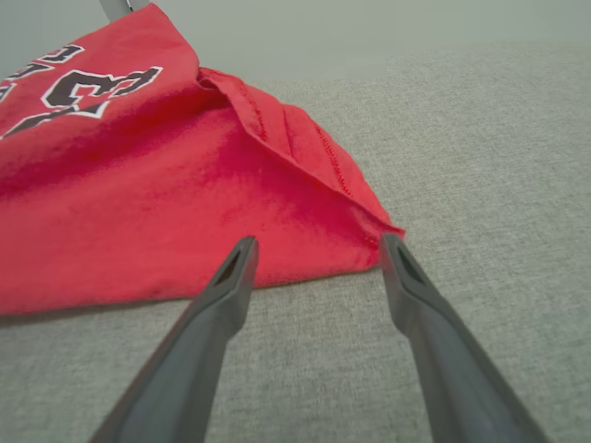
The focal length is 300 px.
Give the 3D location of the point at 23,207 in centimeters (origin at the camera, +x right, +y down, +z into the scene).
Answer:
(-12.8, -0.7, 14.4)

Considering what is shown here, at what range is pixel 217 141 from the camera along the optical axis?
16.2cm

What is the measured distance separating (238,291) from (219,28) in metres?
0.565

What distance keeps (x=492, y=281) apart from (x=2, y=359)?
19.4 centimetres

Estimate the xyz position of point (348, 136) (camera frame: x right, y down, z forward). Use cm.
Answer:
(3.3, -5.3, 18.7)

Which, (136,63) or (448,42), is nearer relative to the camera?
(136,63)

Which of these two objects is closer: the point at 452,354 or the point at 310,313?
the point at 452,354

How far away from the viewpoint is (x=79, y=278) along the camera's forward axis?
127 mm

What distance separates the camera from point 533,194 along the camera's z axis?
14.0 centimetres

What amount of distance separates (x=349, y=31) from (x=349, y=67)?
337 millimetres

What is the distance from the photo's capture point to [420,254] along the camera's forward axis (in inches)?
4.93

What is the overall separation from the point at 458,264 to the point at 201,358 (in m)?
0.102

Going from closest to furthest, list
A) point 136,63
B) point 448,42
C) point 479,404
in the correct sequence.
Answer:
point 479,404, point 136,63, point 448,42

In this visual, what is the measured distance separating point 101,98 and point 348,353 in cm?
19.4

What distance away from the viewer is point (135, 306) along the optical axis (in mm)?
126

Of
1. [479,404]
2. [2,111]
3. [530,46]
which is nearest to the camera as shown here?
[479,404]

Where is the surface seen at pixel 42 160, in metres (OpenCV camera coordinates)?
(-0.124, -0.030, 0.151)

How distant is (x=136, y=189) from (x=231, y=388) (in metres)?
0.100

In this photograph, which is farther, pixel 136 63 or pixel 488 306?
pixel 136 63

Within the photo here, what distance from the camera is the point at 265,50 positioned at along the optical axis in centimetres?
55.0

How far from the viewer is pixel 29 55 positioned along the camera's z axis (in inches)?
20.73

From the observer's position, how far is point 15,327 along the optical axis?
0.418 ft

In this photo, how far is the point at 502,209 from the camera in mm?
136
